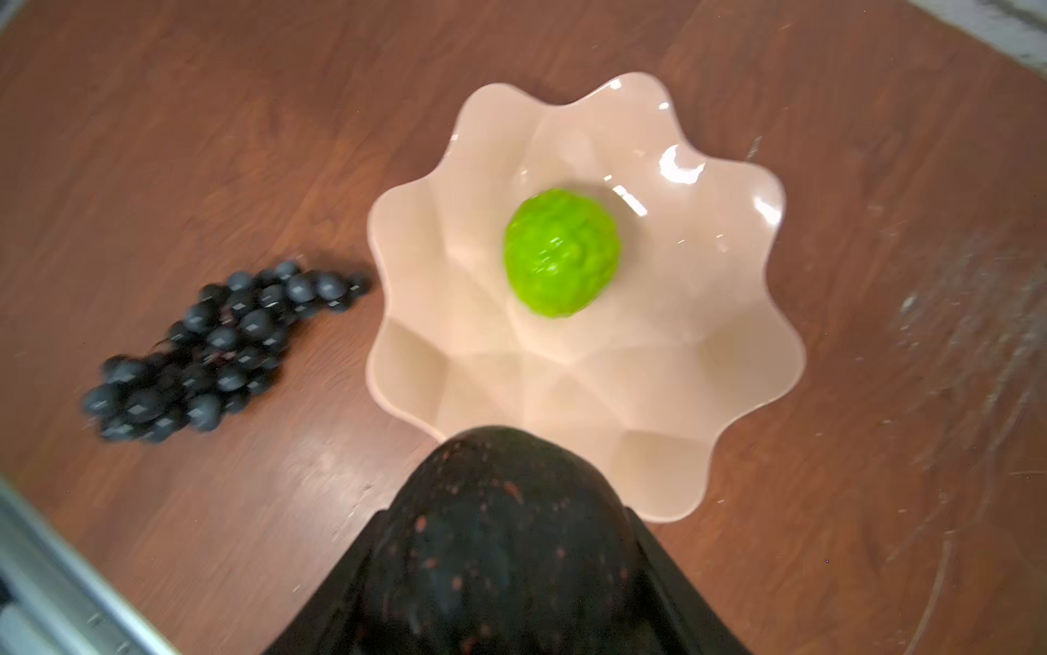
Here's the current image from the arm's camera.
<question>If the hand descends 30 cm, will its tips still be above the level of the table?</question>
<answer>No.</answer>
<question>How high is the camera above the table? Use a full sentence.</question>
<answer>The camera is 27.9 cm above the table.</answer>
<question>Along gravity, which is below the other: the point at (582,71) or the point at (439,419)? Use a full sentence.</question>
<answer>Of the point at (582,71) and the point at (439,419), the point at (582,71) is lower.</answer>
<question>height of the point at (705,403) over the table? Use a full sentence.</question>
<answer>Relative to the table, the height of the point at (705,403) is 4.4 cm.</answer>
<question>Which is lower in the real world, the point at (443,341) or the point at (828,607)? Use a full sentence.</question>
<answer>The one that's lower is the point at (828,607).</answer>
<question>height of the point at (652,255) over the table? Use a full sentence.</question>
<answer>Relative to the table, the height of the point at (652,255) is 2.2 cm.</answer>
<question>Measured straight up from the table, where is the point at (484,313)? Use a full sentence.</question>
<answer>The point at (484,313) is 1.5 cm above the table.</answer>
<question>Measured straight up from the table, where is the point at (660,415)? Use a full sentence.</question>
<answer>Measured up from the table, the point at (660,415) is at 3.4 cm.</answer>
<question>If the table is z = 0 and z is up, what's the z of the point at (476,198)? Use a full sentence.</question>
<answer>The point at (476,198) is 3.6 cm above the table.</answer>
